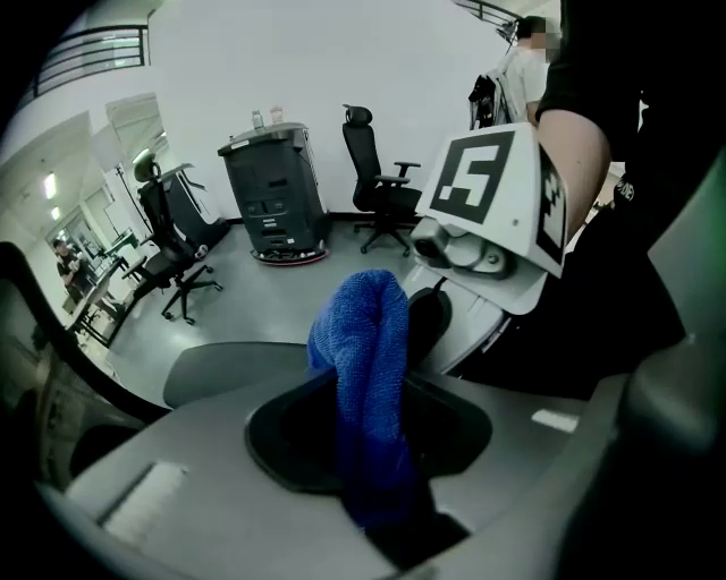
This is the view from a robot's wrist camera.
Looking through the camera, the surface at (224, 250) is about 163 centimetres away.
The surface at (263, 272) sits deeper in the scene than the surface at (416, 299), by 124 centimetres.
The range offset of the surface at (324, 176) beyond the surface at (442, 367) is 145 centimetres.
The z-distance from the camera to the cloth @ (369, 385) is 8 centimetres.
